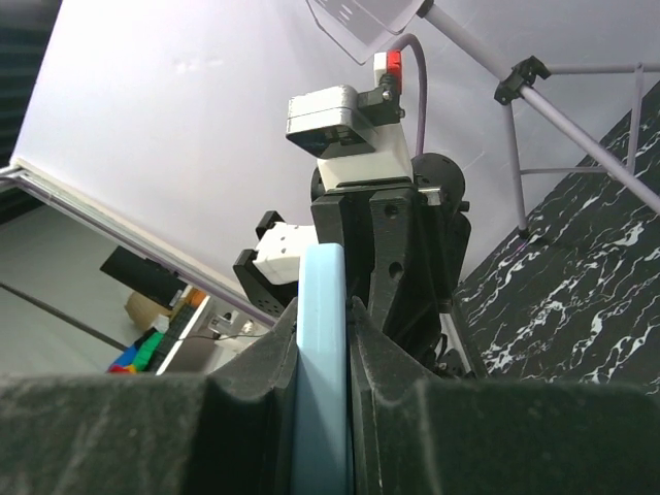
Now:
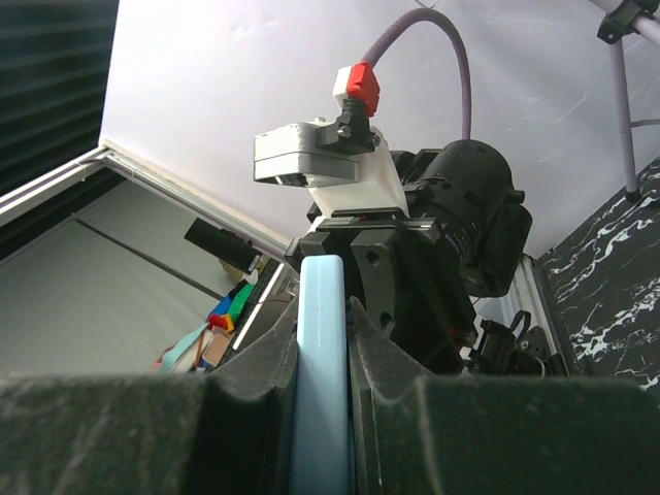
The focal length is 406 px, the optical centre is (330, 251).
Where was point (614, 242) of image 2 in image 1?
[512, 272]
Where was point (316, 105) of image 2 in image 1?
[252, 141]
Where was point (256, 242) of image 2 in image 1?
[182, 273]
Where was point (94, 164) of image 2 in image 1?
[4, 183]
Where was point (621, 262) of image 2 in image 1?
[518, 287]
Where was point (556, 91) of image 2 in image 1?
[462, 145]
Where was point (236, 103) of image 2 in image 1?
[173, 133]
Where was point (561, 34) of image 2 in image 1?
[464, 99]
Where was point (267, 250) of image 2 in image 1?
[194, 281]
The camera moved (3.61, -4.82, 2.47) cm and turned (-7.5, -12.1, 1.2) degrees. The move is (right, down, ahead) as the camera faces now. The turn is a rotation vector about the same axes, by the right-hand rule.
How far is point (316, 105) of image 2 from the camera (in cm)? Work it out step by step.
In image 1: (252, 141)
Lens distortion: small
Without the rotation = (252, 141) rotated by (7.5, 12.1, -1.2) degrees = (334, 85)
Disparity in y = 85 - 105 = -20 px
Pixels from centre = 85 - 251 = -166 px
Depth = (focal length * move down - pixels from centre * move ahead) / disparity = (406 * (-4.82) - (-166) * 2.47) / (-20) = (-1956.92 - (-410.02)) / (-20) = -1546.9 / (-20) = 77.3 cm
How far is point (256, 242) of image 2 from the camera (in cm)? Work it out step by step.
In image 1: (182, 273)
Lens distortion: small
Without the rotation = (182, 273) rotated by (7.5, 12.1, -1.2) degrees = (273, 222)
Disparity in y = 222 - 242 = -20 px
Pixels from centre = 222 - 251 = -29 px
Depth = (focal length * move down - pixels from centre * move ahead) / disparity = (406 * (-4.82) - (-29) * 2.47) / (-20) = (-1956.92 - (-71.63)) / (-20) = -1885.29 / (-20) = 94.3 cm
